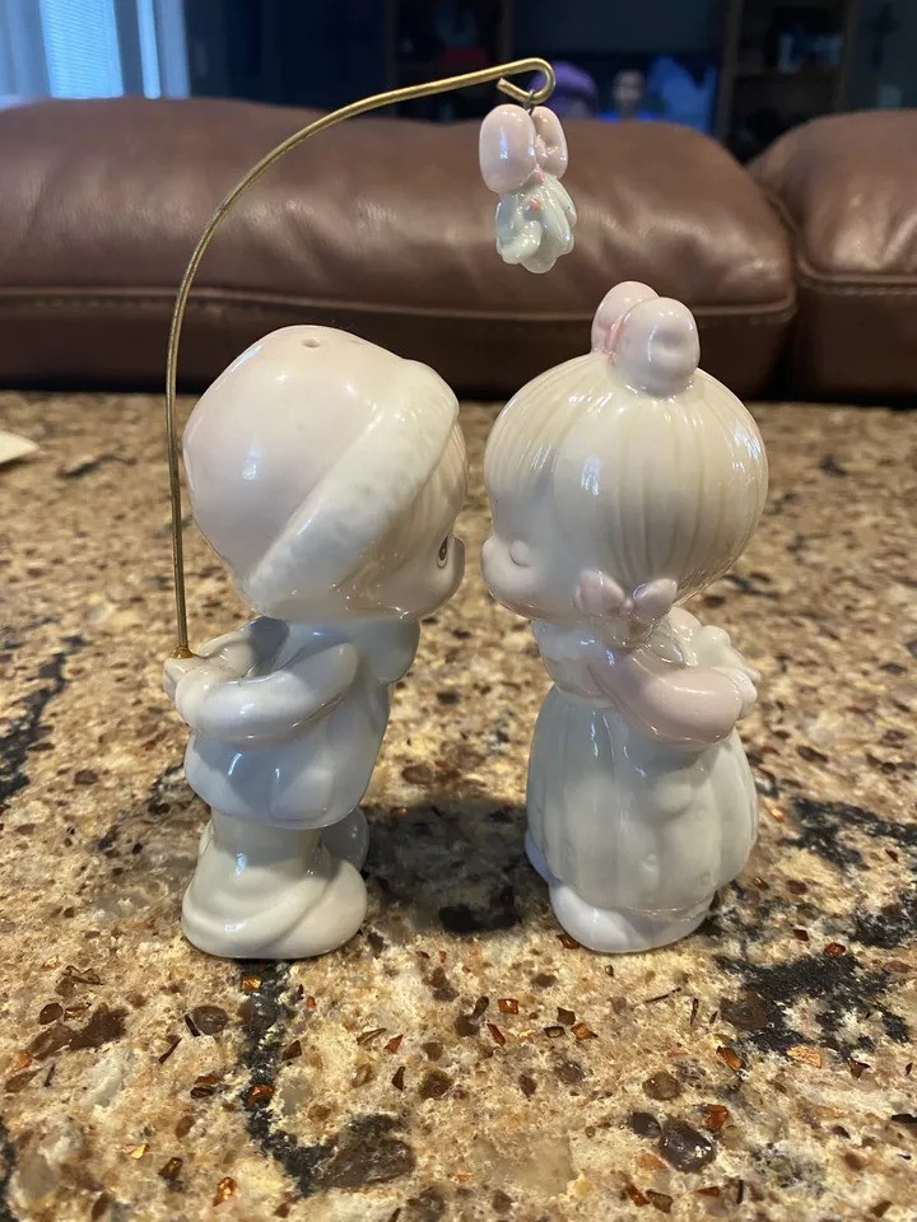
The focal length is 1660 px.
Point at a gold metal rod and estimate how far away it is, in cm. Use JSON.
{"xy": [232, 200], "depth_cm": 32.4}
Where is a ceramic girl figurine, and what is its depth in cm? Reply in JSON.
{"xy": [620, 630], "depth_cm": 30.2}
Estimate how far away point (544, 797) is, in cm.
33.7
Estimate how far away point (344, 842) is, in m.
0.350
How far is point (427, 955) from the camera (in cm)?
33.3
